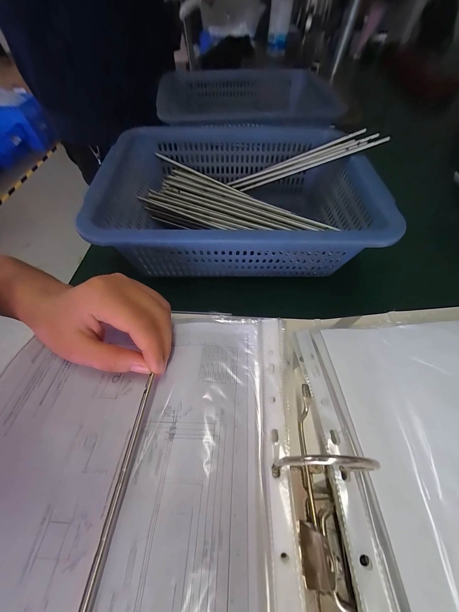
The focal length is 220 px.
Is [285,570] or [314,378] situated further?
[314,378]

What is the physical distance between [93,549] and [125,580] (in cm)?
2.3

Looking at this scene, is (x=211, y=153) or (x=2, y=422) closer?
(x=2, y=422)

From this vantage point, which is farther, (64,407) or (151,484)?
(64,407)

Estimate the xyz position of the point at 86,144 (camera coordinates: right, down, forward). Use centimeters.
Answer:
(-32.6, -36.6, 51.1)

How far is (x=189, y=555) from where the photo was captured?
0.121 meters

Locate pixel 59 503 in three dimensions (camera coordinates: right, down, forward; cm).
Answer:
(-10.2, 11.9, 13.5)

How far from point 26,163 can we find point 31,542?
2.157 metres

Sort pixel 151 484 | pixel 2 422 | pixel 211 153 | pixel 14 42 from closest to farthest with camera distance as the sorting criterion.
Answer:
pixel 151 484 < pixel 2 422 < pixel 211 153 < pixel 14 42

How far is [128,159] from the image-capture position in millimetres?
289

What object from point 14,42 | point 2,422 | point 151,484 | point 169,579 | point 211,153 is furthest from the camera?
point 14,42

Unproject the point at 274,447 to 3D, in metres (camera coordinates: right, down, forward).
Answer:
(0.031, 0.097, 0.154)

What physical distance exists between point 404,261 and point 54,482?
79.7 centimetres

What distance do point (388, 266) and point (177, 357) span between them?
696 millimetres

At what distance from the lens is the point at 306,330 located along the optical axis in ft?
0.733

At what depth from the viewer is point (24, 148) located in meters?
1.457

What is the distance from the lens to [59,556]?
0.122 meters

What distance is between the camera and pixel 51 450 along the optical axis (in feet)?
0.500

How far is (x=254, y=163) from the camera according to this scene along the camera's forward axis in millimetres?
337

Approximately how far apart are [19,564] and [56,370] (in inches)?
4.49

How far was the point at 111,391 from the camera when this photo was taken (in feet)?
0.587

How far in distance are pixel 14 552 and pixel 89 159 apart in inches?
26.86

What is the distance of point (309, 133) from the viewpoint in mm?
312
